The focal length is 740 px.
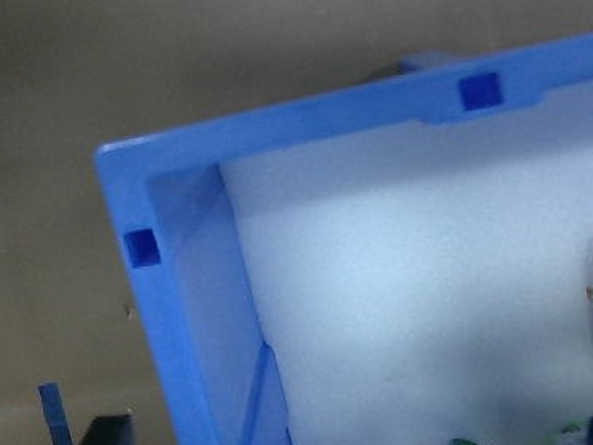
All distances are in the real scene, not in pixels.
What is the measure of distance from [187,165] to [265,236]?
0.135 m

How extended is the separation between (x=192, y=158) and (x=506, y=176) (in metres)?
0.171

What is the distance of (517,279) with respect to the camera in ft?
1.101

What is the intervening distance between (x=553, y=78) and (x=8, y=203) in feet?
0.848

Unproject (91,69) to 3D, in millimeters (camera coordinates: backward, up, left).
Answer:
(-329, 69, 92)

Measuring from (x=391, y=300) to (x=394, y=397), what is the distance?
4.8 cm

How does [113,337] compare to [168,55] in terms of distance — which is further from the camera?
[113,337]

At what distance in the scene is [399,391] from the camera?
0.351m

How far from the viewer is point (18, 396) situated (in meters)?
0.369

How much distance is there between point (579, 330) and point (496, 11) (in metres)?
0.148

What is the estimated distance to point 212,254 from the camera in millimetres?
276

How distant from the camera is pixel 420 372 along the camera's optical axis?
34.8 cm

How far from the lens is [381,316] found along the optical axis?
34.3 cm

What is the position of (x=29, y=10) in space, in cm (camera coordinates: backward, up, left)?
(-32.5, 9.5, 11.9)

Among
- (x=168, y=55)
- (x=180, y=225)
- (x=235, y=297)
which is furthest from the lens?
(x=168, y=55)

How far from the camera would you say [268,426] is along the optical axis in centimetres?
29.9

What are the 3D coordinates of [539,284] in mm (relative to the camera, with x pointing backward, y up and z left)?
(-336, -28, -110)

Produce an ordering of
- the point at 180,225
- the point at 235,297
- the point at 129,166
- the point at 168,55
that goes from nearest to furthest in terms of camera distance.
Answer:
the point at 129,166, the point at 180,225, the point at 235,297, the point at 168,55

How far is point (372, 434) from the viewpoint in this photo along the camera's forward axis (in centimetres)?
35.7

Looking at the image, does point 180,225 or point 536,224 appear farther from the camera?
point 536,224

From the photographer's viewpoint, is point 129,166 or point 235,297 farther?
point 235,297

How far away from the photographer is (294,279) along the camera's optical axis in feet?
1.119

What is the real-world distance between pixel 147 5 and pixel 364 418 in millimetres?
216
